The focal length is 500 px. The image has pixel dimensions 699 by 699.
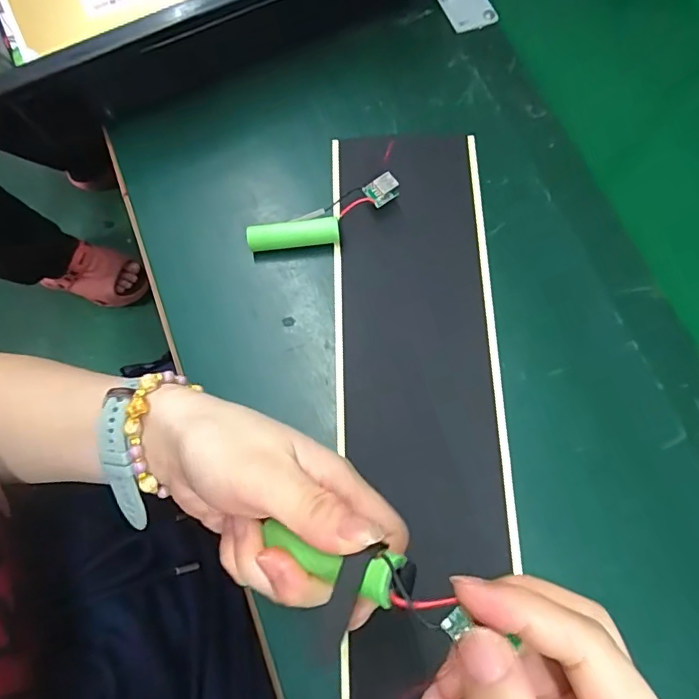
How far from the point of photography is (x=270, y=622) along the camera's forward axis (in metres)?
0.304

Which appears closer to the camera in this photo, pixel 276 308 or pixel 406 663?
pixel 406 663

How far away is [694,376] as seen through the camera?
33.3 centimetres

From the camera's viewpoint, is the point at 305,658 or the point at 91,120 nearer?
the point at 305,658

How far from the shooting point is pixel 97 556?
0.345 m

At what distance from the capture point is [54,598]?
12.78 inches

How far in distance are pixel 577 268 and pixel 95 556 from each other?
392 mm

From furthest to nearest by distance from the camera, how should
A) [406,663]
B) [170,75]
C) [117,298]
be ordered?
1. [117,298]
2. [170,75]
3. [406,663]

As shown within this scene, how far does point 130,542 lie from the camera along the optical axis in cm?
35.8

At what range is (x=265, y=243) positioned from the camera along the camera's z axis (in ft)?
1.175

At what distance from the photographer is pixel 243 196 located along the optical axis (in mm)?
379

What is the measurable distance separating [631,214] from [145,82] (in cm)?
80.1

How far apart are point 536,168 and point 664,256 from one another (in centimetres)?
63.5

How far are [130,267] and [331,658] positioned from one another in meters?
1.051

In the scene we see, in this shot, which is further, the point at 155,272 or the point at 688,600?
the point at 155,272

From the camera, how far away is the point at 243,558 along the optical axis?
20.8 cm

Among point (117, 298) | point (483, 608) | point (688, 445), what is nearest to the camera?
point (483, 608)

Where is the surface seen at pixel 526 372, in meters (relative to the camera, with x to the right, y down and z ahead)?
(0.120, 0.016, 0.341)

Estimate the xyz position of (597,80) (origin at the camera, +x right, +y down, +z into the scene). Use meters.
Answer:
(0.410, -0.445, 0.832)

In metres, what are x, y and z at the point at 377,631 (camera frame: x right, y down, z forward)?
(0.017, 0.169, 0.301)

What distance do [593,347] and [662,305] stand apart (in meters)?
0.058

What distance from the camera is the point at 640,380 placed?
0.334m
